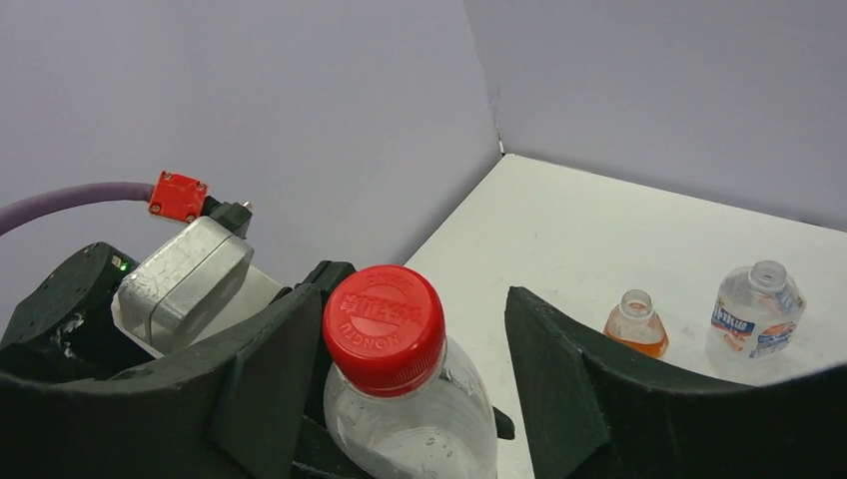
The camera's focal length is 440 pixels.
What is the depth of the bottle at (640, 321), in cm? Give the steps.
Real size ≈ 5.5 cm
Edge pixels: (614, 308), (666, 334)
Size in pixels = √((666 - 614)² + (334 - 308)²) = 58 px
Distance from the camera = focal length × real size / size in pixels = 440 × 5.5 / 58 = 41.7 cm
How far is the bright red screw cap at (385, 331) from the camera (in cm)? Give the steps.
Real size ≈ 3.7 cm
Edge pixels: (365, 270), (406, 392)
Size in pixels = √((406 - 365)² + (392 - 270)²) = 129 px
Distance from the camera = focal length × real size / size in pixels = 440 × 3.7 / 129 = 12.6 cm
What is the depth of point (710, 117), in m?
0.639
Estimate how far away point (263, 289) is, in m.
0.197
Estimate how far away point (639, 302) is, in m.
0.415
